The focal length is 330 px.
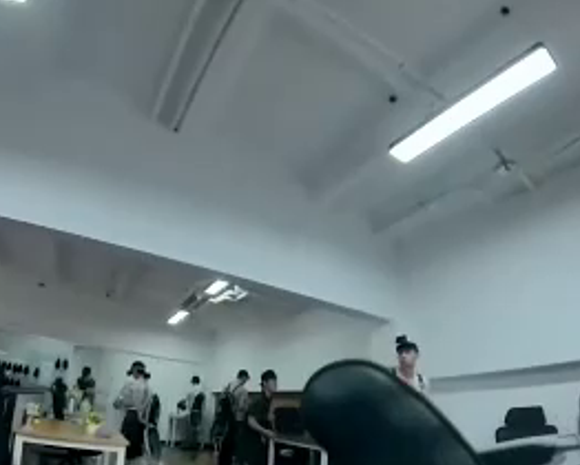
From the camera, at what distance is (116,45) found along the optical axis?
7.747 ft

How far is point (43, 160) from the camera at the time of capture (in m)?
2.185

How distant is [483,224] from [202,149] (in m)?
2.797

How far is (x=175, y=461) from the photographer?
444.7 cm

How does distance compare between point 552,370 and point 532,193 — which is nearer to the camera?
point 552,370

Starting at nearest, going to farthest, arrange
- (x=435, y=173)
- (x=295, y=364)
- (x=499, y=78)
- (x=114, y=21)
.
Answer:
1. (x=499, y=78)
2. (x=114, y=21)
3. (x=435, y=173)
4. (x=295, y=364)

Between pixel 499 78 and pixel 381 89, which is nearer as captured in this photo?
pixel 499 78

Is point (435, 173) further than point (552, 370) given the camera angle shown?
Yes

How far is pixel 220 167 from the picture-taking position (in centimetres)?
308.2

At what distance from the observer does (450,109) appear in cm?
205.9

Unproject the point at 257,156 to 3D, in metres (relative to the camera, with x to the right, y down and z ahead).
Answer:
(-0.312, -0.772, 3.396)

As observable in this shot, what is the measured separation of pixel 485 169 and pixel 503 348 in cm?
165.8

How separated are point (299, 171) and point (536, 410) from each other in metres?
3.139

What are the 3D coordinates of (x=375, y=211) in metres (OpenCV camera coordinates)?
(0.981, -0.256, 3.917)

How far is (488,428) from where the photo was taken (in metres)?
2.509

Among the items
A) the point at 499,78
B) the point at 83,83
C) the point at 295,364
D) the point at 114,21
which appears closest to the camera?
the point at 499,78

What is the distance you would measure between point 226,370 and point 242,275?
310.2cm

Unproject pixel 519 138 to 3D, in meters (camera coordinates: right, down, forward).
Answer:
(1.969, -0.878, 2.708)

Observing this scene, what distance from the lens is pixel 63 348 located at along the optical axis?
13.036 feet

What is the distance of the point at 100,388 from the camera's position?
159.46 inches

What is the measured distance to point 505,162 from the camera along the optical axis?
250.3cm

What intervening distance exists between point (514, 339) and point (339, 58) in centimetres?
268.2

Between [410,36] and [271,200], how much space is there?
1.800 m
